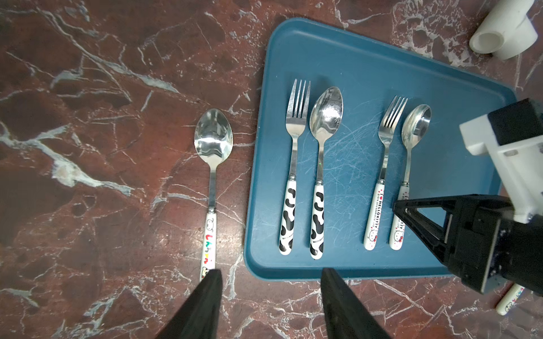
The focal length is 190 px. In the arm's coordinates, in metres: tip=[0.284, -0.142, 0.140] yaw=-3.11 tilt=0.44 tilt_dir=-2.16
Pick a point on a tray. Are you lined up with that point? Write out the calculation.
Tray: at (352, 58)
Spot straight below the gripper: (241, 202)
Offset right in the picture ≈ 0.129 m
Offset up in the picture ≈ 0.153 m
Picture right, in the arm's axes = (cos(yaw), sin(yaw)) = (cos(-3.11), sin(-3.11)) = (-1.000, -0.032)
Picture up, in the arm's axes = (-sin(yaw), cos(yaw)) = (0.032, -1.000)
Move = offset right × picture right + offset up × picture up = 0.129 × (-1.000, -0.032) + 0.153 × (0.032, -1.000) = (-0.124, -0.157) m
New position = tip + move = (0.284, -0.142) + (-0.124, -0.157) = (0.160, -0.299) m
Distance to move = √((-0.124)² + (-0.157)²) = 0.200 m
Lined up (within 0.02 m)? 0.200 ≥ 0.02, so no
